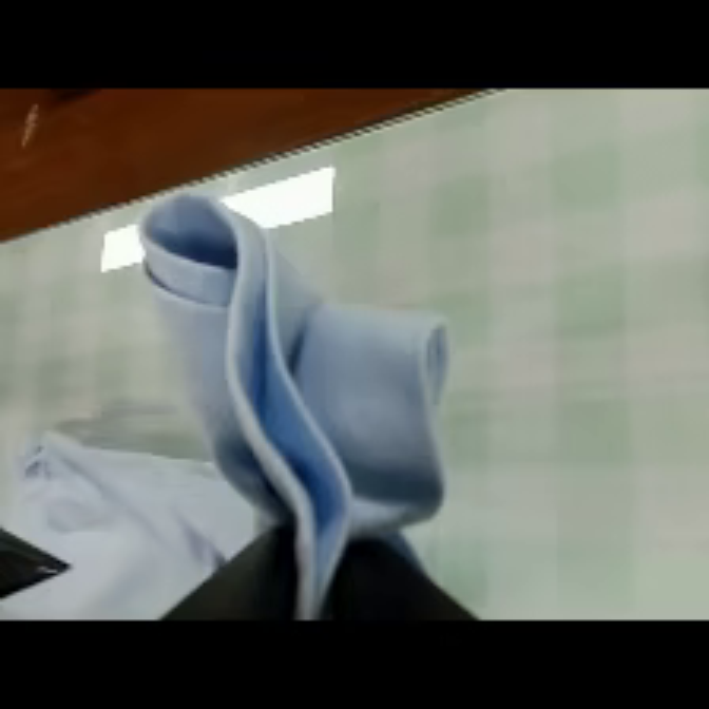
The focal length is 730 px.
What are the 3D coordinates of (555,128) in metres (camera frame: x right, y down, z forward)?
(0.157, -0.168, 0.460)

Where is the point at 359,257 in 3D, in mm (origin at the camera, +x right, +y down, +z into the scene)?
(37, -97, 519)

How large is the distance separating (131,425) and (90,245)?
19.8 cm

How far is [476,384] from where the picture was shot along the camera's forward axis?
45.1 centimetres

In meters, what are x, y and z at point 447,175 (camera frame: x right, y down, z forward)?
(0.096, -0.149, 0.495)

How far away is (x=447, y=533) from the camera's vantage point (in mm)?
439

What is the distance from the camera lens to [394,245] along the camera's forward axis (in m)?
0.506

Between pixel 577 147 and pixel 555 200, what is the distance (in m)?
0.036

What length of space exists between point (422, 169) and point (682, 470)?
10.30 inches

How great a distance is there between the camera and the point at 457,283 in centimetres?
47.3

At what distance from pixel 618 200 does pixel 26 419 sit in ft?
1.735

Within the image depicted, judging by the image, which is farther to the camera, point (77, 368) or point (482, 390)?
point (77, 368)

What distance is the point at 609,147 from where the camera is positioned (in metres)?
0.438

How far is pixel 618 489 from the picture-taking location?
39.4cm

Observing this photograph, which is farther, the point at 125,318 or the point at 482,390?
the point at 125,318

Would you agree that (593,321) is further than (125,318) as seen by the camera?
No

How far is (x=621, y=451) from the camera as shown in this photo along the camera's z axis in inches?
15.67

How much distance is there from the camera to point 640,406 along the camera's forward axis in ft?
1.306

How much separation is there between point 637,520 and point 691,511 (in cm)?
2.6

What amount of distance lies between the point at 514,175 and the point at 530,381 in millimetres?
138

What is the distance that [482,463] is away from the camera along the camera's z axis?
0.437 metres
